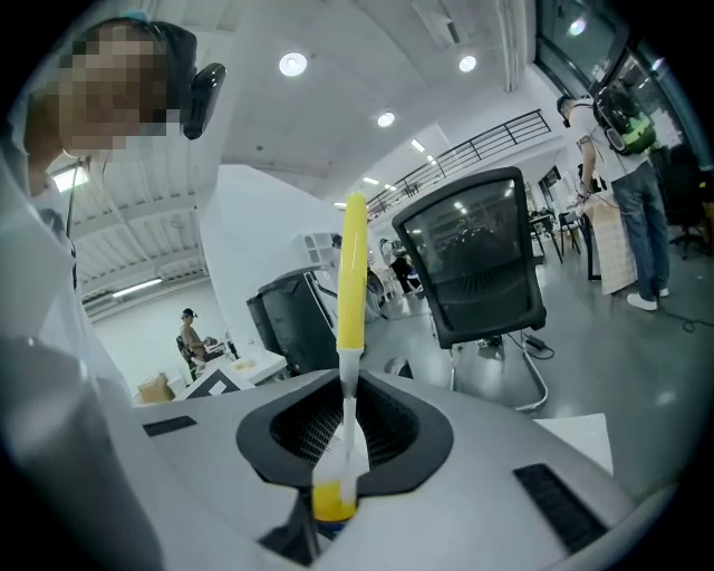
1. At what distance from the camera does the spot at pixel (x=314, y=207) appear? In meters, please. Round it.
3.3 m
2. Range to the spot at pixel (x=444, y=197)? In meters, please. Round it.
0.5 m
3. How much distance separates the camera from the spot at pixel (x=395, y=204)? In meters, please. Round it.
5.2 m
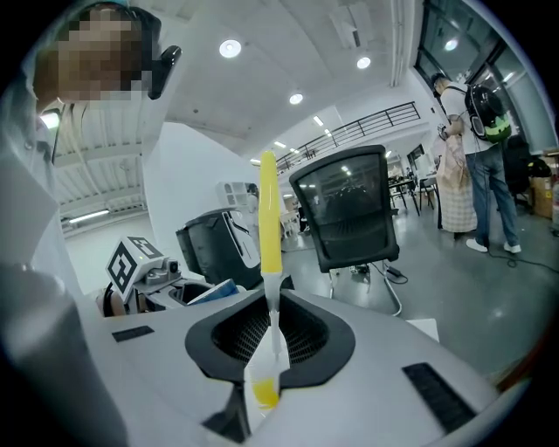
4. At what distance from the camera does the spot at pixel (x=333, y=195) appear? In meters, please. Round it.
0.6 m
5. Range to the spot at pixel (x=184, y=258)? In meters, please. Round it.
1.4 m
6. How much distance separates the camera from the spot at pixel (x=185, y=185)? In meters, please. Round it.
1.9 m
